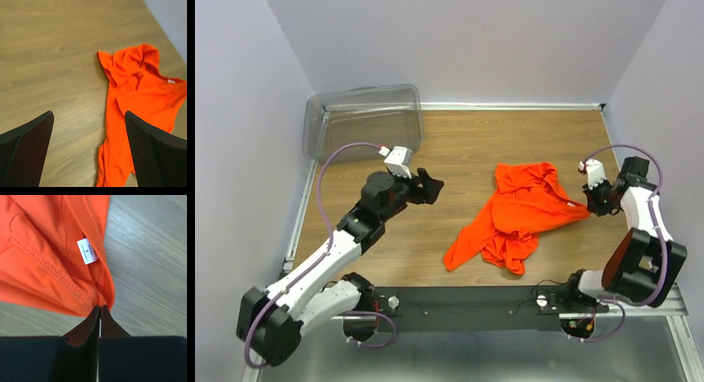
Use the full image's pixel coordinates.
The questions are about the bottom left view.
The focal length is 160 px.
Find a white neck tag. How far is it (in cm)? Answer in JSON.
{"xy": [86, 251], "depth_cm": 17.2}
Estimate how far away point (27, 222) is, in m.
0.167
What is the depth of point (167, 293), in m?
0.221
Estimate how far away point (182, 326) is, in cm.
24.2
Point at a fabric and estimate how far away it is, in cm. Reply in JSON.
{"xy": [57, 250], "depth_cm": 18.0}
